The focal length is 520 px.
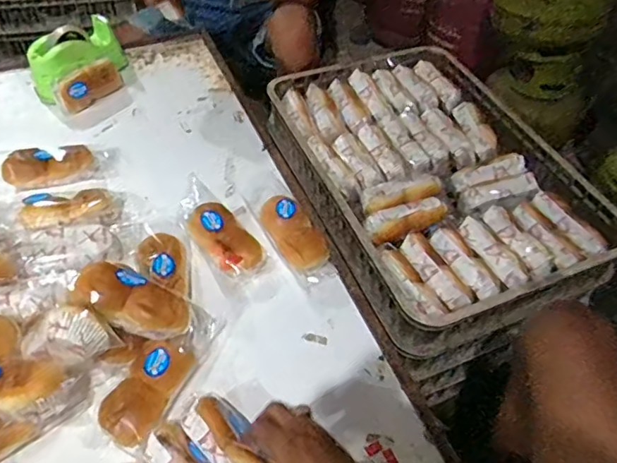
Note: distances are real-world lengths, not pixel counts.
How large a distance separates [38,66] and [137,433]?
78.3cm

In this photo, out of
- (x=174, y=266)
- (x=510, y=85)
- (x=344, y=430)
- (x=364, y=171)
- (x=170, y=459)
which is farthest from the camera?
(x=510, y=85)

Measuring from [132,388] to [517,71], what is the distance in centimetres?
103.8

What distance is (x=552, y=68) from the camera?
105.2cm

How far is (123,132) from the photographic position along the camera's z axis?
1017 millimetres

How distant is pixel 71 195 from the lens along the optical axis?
86.3 centimetres

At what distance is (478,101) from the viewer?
3.224ft

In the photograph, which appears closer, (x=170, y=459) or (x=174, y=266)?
(x=170, y=459)

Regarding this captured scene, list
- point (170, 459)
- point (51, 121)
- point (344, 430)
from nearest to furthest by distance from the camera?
point (170, 459) < point (344, 430) < point (51, 121)

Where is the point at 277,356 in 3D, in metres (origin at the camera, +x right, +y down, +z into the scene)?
(-0.042, 0.170, 0.717)

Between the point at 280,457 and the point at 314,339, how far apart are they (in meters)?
0.25

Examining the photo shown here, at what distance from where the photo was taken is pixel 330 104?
3.283 ft

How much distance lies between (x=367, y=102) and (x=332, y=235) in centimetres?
30.7

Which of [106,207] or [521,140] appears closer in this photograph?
[106,207]

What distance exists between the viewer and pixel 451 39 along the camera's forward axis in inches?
55.04

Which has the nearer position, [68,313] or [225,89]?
[68,313]

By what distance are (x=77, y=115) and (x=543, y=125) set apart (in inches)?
39.81

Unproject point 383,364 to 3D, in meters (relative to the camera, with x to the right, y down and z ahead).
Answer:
(0.101, 0.179, 0.705)

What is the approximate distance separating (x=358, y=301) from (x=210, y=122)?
496 millimetres

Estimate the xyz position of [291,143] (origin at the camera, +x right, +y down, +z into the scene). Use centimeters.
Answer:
(-3.1, -16.0, 95.8)

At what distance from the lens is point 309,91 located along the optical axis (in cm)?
102.3

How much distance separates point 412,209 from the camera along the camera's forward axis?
2.696 ft

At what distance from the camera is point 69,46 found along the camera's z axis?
102.5 centimetres
